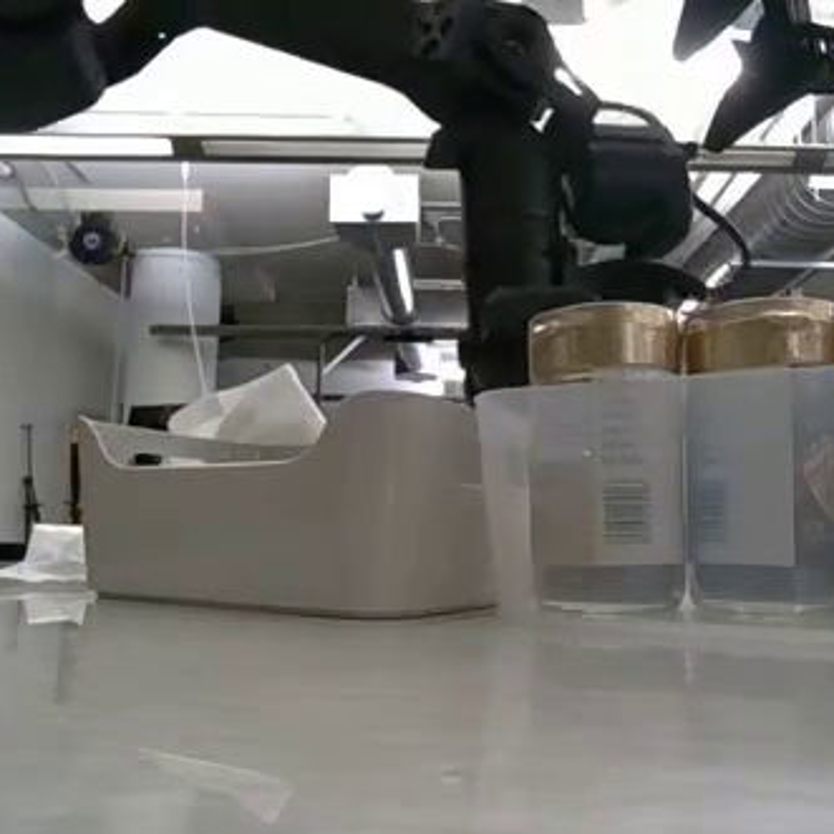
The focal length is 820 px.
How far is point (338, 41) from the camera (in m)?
0.46
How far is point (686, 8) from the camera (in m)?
0.39
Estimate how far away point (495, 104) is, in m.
0.47
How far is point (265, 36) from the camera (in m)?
0.46
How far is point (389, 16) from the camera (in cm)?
45.2
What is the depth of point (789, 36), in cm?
46.3
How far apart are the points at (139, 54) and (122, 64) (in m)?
0.01
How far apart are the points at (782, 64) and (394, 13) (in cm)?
21.8
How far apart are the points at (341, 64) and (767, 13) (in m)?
0.24
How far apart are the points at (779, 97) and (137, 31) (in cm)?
36.4
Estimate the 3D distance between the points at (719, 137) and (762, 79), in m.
0.04
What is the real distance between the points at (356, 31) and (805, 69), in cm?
24.7
